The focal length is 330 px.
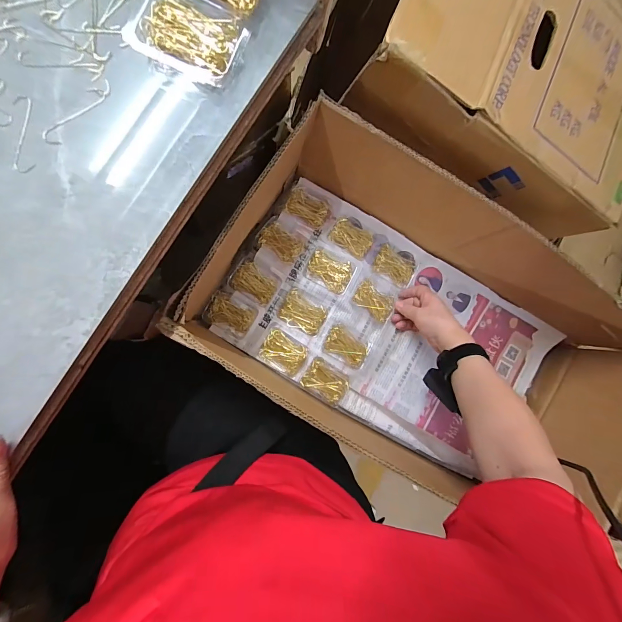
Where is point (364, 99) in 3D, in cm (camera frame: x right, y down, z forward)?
(7.6, -30.5, 47.8)

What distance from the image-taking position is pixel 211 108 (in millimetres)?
298

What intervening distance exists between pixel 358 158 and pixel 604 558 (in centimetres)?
46.5

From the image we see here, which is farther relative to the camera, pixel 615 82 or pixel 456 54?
pixel 615 82

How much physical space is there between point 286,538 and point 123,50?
41.3 centimetres

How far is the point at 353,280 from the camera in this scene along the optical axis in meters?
0.57

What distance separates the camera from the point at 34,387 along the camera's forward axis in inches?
10.34

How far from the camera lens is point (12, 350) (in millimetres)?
263

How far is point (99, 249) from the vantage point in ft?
0.90

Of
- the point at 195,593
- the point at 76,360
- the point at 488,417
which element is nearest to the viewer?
the point at 195,593

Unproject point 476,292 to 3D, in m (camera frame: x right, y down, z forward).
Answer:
(0.299, -0.034, 0.605)

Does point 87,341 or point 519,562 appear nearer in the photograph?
point 519,562

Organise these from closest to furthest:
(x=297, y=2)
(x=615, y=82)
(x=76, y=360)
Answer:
1. (x=76, y=360)
2. (x=297, y=2)
3. (x=615, y=82)

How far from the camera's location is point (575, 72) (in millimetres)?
493

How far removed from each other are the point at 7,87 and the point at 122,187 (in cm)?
11.9

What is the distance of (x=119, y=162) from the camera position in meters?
0.28

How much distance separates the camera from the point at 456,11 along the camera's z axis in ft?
1.43

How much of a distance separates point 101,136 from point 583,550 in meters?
0.49

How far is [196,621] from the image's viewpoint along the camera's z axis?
0.18 metres

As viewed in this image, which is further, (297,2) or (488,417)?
(488,417)

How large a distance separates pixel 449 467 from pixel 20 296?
24.57 inches

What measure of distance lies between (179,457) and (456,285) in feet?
1.74

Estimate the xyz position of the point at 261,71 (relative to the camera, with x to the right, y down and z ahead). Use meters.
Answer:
(-0.046, -0.224, 0.307)
